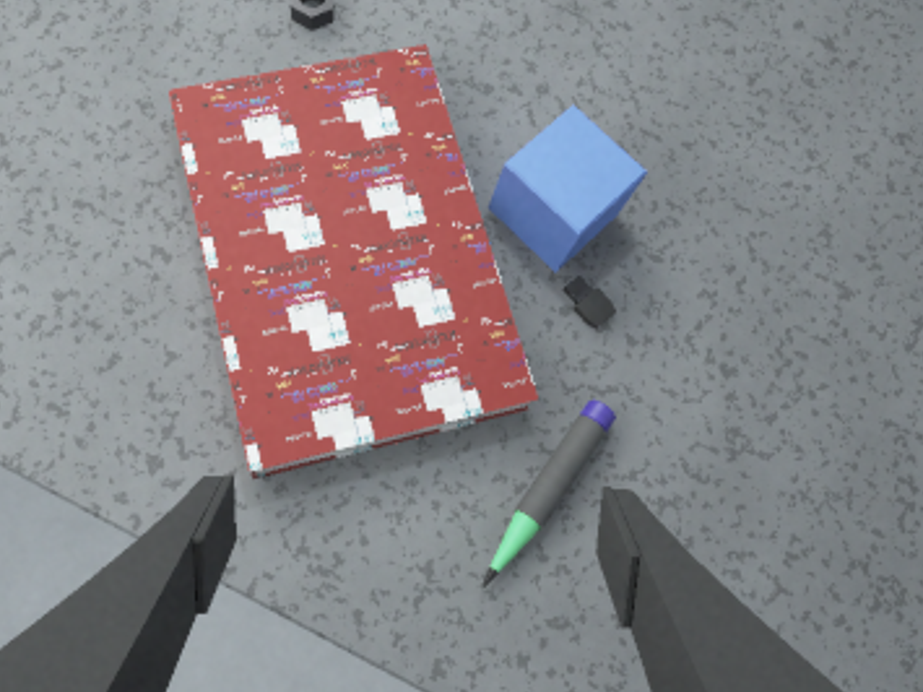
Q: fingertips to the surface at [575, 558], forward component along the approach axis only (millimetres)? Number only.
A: 220
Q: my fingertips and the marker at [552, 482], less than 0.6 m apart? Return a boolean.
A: true
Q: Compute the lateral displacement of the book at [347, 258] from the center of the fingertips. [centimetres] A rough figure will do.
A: 4 left
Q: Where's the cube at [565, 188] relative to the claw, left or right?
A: right
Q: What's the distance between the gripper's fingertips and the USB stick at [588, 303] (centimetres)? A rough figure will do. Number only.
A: 31
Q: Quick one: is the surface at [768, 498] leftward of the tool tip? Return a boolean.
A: false
